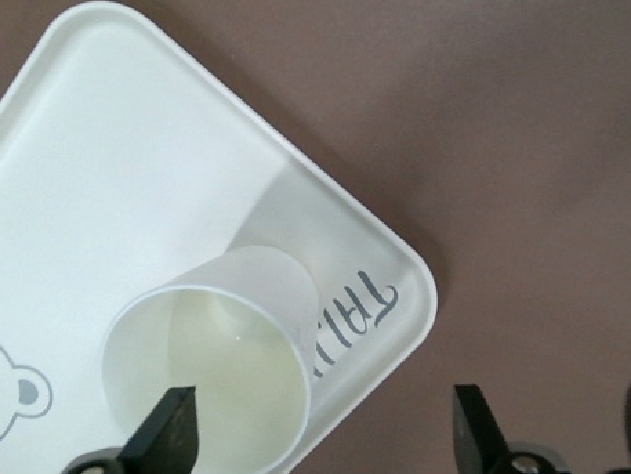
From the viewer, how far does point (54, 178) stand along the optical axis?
10.70 inches

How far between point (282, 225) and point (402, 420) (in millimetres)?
120

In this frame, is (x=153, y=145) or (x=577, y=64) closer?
(x=577, y=64)

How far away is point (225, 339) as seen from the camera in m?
0.28

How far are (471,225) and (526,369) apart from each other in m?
0.08

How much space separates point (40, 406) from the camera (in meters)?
0.31

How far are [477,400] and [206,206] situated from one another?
0.545ft

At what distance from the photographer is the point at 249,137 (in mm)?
250

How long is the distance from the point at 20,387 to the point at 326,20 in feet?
0.84

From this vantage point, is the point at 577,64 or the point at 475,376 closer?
the point at 577,64

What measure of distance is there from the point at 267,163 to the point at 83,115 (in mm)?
91

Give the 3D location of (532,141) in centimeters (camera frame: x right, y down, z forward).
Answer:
(9.8, -4.3, 23.2)

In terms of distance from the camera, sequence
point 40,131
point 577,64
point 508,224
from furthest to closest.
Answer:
point 40,131 → point 508,224 → point 577,64

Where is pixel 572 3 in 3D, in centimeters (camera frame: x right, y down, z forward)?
(10.9, -9.9, 21.3)

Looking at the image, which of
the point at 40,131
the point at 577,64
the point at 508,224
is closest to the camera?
the point at 577,64

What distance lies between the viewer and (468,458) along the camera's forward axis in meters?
0.13

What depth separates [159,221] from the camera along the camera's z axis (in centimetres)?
26.9

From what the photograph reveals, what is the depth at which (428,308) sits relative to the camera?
0.821 ft

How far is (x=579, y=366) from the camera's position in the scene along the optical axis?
0.26 m

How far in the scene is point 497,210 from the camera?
0.797 feet

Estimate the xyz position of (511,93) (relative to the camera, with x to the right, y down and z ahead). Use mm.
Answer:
(87, -64, 228)

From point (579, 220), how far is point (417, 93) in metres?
0.10

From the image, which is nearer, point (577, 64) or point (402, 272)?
point (577, 64)
